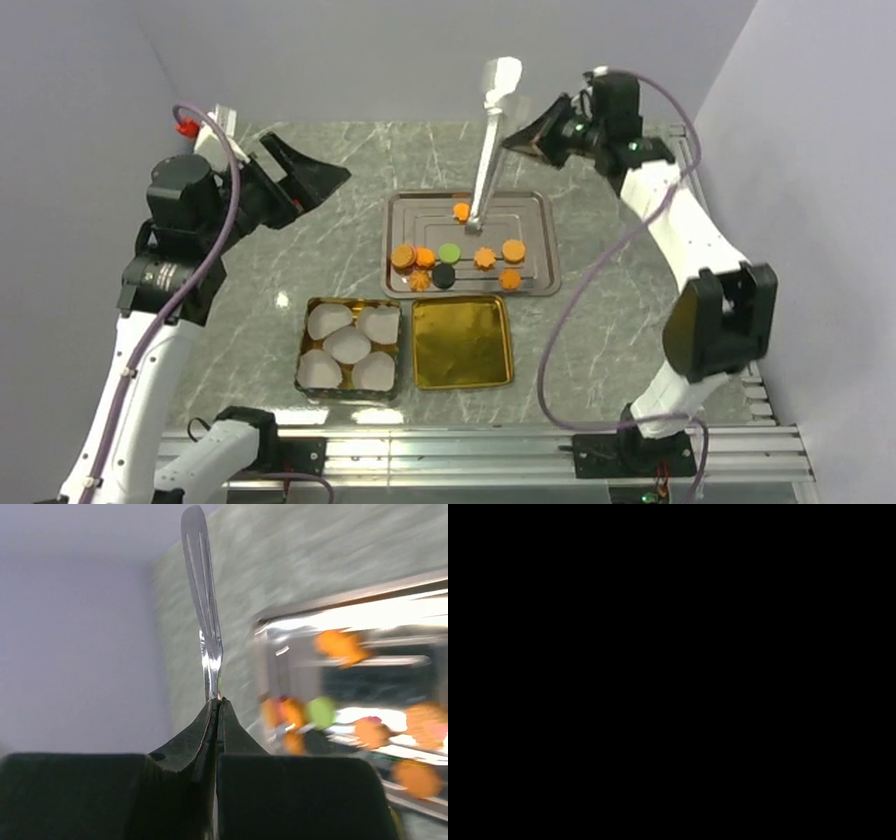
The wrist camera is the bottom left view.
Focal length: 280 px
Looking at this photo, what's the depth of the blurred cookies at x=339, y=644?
around 34.1 centimetres
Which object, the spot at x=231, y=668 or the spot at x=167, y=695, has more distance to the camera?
the spot at x=167, y=695
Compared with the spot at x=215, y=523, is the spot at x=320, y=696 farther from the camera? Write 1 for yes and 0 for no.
0
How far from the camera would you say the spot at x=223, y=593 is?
around 54.7 centimetres
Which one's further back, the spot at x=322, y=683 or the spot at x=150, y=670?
the spot at x=150, y=670
